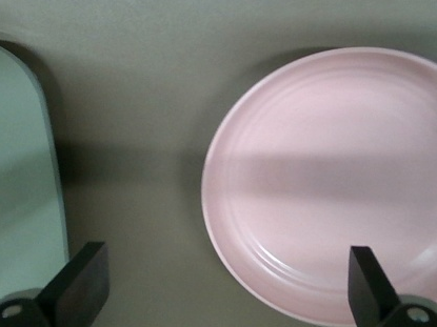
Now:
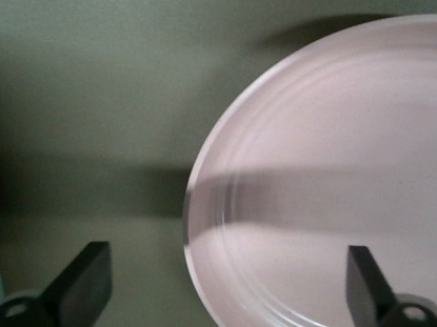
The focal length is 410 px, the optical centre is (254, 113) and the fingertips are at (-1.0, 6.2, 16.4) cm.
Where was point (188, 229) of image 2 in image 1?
[205, 196]
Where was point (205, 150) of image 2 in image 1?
[216, 139]
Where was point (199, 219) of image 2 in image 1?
[212, 188]
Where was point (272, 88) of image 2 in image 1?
[262, 95]
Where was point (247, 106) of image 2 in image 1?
[246, 107]
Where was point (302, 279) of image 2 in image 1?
[284, 235]
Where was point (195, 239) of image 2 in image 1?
[210, 203]
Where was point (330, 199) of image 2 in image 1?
[303, 175]
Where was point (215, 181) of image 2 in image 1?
[223, 161]
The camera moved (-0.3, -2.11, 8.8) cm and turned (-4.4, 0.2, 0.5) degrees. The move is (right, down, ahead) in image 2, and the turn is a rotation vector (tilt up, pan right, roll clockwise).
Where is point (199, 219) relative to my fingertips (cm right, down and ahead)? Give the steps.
Match in image 1: (212, 188)
Lens distortion: small
Without the rotation = (212, 188) rotated by (4.4, -0.2, -0.5) degrees = (212, 156)
Shift in y = 156 - 219 = -63 px
Pixels from centre = 156 - 113 = 43 px
Depth = (focal length × move down - pixels from centre × move ahead) / shift = (410 × (-2.11) - 43 × 8.8) / (-63) = (-865.1 - 378.4) / (-63) = -1243.5 / (-63) = 19.7 cm
Right of the camera = (x - centre x) × depth / focal length = (199 - 254) × 19.7 / 410 = -2.6 cm
Down from the camera = (y - centre y) × depth / focal length = (219 - 113) × 19.7 / 410 = 5.1 cm
From the fingertips = (right, down, depth) - fingertips = (-2.6, 5.1, 19.7) - (-1.0, 6.2, 16.4) = (-1.6, -1.1, 3.3) cm
Between the fingers? no
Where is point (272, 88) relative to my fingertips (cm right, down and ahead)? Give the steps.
Match in image 1: (262, 95)
Lens distortion: small
Without the rotation = (262, 95) rotated by (4.4, -0.2, -0.5) degrees = (260, 63)
Shift in y = 63 - 88 = -25 px
Pixels from centre = 63 - 113 = -50 px
Depth = (focal length × move down - pixels from centre × move ahead) / shift = (410 × (-2.11) - (-50) × 8.8) / (-25) = (-865.1 - (-440)) / (-25) = -425.1 / (-25) = 17.0 cm
Right of the camera = (x - centre x) × depth / focal length = (272 - 254) × 17.0 / 410 = 0.7 cm
Down from the camera = (y - centre y) × depth / focal length = (88 - 113) × 17.0 / 410 = -1.0 cm
From the fingertips = (right, down, depth) - fingertips = (0.7, -1.0, 17.0) - (-1.0, 6.2, 16.4) = (1.7, -7.2, 0.6) cm
Between the fingers? no
